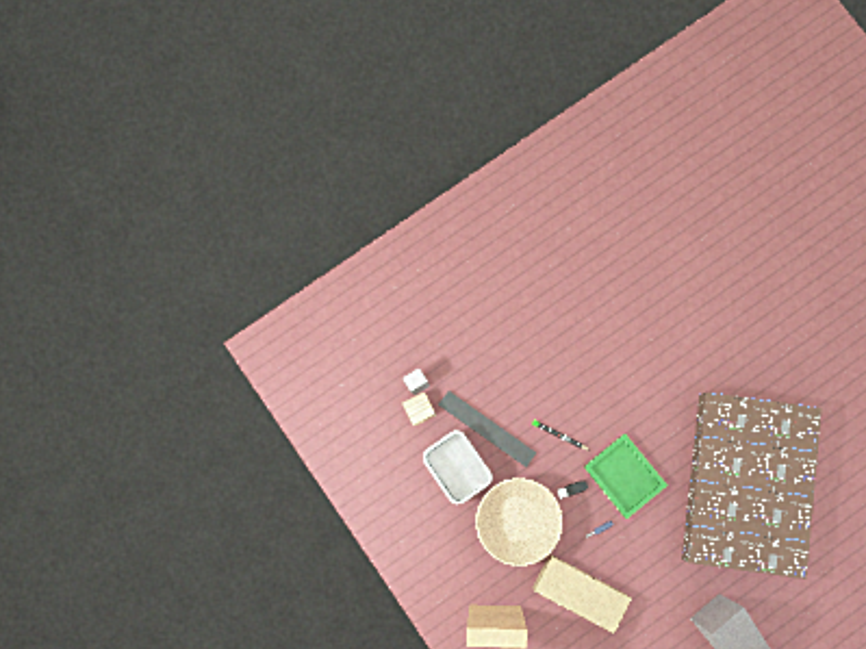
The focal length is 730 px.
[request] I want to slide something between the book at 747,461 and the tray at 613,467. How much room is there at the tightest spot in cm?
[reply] About 3.5 cm.
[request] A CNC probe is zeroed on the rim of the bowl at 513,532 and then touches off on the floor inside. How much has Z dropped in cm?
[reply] About 5.0 cm.
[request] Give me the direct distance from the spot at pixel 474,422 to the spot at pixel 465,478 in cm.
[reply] About 8.3 cm.
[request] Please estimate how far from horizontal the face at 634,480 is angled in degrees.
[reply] About 1°.
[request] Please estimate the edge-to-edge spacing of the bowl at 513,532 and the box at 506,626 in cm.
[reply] About 6.3 cm.
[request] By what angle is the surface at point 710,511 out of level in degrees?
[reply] About 0°.
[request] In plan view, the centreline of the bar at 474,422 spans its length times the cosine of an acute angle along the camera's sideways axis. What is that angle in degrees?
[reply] About 36°.
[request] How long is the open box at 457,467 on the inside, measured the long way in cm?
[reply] About 8.1 cm.
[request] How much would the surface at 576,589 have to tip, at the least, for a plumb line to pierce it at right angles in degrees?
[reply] About 0°.
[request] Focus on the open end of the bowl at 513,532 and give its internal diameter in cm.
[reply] About 11.4 cm.
